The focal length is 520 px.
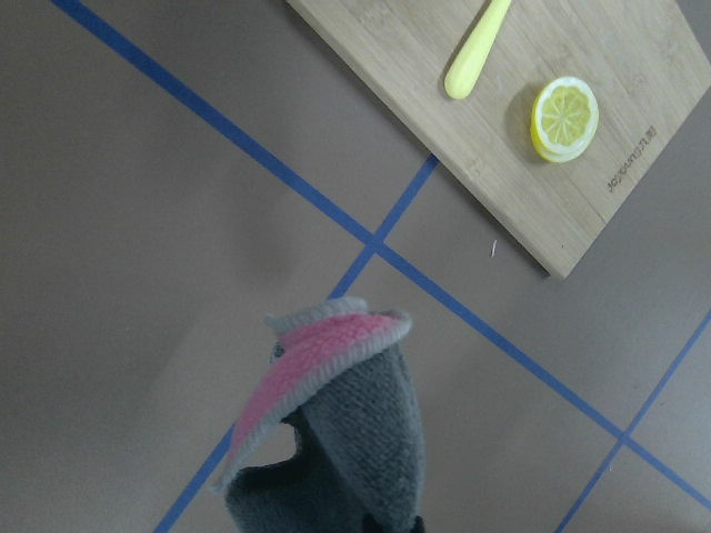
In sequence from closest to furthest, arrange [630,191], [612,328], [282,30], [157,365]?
[282,30] < [157,365] < [630,191] < [612,328]

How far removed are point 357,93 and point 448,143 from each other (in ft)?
0.25

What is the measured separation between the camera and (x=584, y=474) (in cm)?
55.6

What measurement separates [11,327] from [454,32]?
1.137ft

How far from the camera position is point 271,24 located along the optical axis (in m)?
0.33

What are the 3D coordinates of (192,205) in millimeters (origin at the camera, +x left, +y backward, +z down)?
(106, -337, -41)

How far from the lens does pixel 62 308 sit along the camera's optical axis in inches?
12.68

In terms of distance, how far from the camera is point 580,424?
534 millimetres

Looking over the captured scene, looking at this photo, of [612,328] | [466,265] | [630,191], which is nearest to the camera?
[466,265]

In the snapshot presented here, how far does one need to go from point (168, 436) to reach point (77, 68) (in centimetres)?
24.8

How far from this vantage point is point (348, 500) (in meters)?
0.19

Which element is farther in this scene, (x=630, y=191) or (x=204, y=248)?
(x=630, y=191)

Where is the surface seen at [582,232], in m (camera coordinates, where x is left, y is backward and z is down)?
(-0.198, -0.452, -0.032)

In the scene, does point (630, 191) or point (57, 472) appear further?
point (630, 191)

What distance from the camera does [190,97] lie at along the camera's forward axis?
32.0cm

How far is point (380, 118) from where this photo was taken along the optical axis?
0.37 meters

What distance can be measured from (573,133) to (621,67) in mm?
84

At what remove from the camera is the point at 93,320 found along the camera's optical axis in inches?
13.02

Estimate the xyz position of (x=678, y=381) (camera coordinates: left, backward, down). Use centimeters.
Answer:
(-36.2, -57.9, 12.6)

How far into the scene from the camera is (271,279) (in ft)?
1.21

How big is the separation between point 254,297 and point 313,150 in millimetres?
111

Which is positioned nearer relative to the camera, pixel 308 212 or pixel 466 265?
pixel 308 212

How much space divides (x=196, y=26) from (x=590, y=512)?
61.2 centimetres
